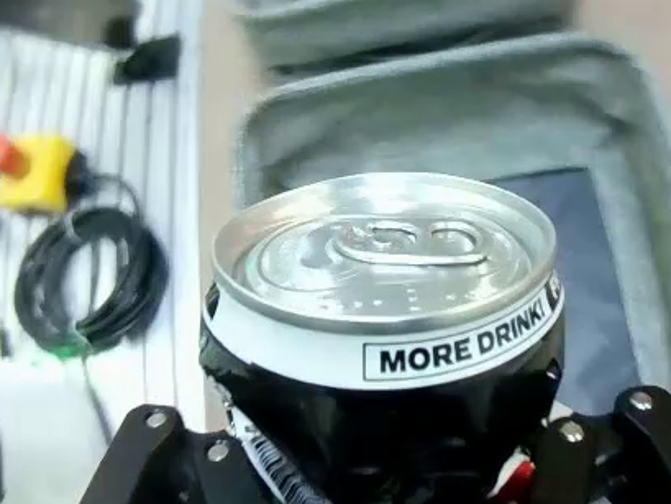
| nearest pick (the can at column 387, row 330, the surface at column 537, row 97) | The can at column 387, row 330 |
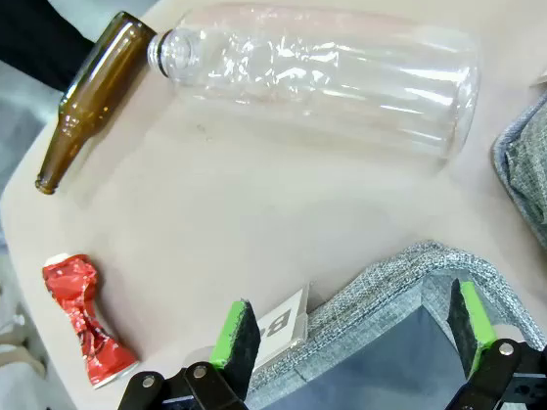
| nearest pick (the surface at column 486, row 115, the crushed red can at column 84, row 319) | The surface at column 486, row 115 |
